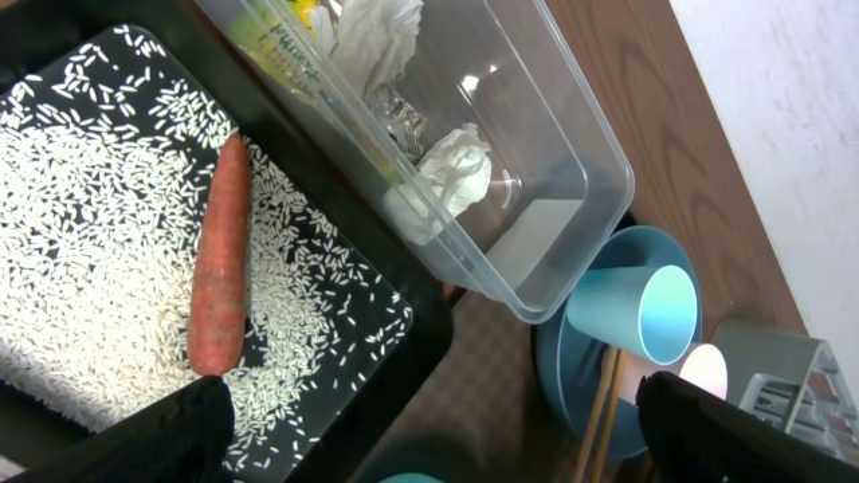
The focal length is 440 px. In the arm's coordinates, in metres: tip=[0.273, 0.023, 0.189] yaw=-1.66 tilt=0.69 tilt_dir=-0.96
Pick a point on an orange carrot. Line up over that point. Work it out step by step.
Orange carrot: at (219, 307)
Where the gripper would land: (256, 288)
Error right in the picture ≈ -0.023 m
Error up in the picture ≈ -0.006 m
Picture right, in the arm's axes = (cos(yaw), sin(yaw)) = (cos(-1.66), sin(-1.66)) = (-0.089, -0.996)
Picture up, in the arm's axes = (-sin(yaw), cos(yaw)) = (0.996, -0.089)
Move = error right × picture right + error up × picture up = -0.023 × (-0.089, -0.996) + (-0.006) × (0.996, -0.089) = (-0.004, 0.023) m
New position = tip + move = (0.273, 0.023) + (-0.004, 0.023) = (0.269, 0.046) m
Distance to move = √((-0.004)² + 0.023²) = 0.023 m
Lined up before moving (within 0.02 m)? 0.023 ≥ 0.02, so no
